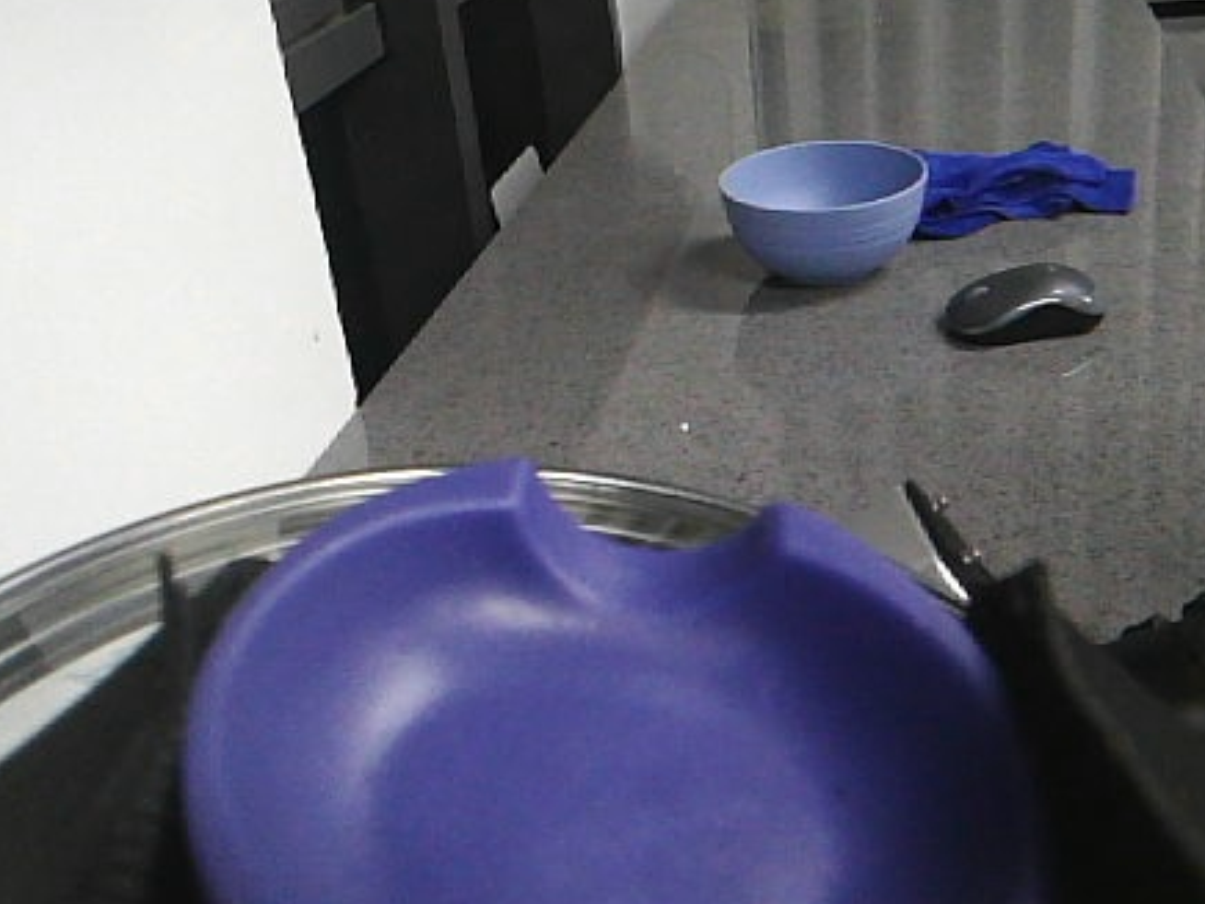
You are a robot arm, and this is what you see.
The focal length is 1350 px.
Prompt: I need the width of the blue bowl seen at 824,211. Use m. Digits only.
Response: 0.128

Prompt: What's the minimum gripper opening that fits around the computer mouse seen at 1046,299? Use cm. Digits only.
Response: 4.6

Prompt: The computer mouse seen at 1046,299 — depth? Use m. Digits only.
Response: 0.828

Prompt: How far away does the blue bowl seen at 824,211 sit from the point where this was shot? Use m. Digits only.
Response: 0.884

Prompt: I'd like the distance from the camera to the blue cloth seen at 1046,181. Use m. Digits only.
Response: 1.023

